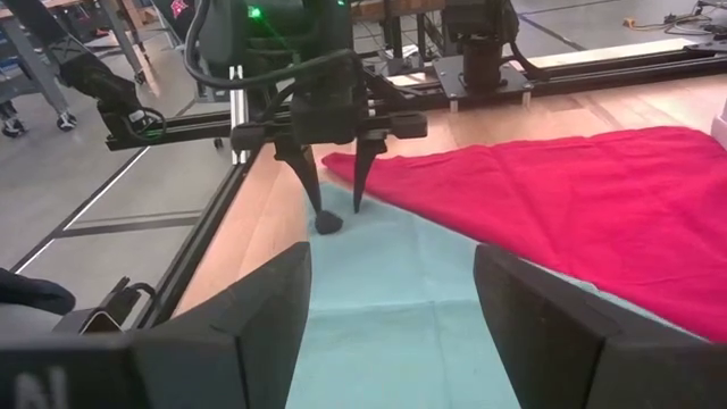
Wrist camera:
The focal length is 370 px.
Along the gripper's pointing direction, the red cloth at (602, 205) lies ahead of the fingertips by 9 inches.
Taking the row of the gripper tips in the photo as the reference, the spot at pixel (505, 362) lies below it.
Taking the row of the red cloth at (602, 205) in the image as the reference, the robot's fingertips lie below it.
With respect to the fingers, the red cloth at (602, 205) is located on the right.
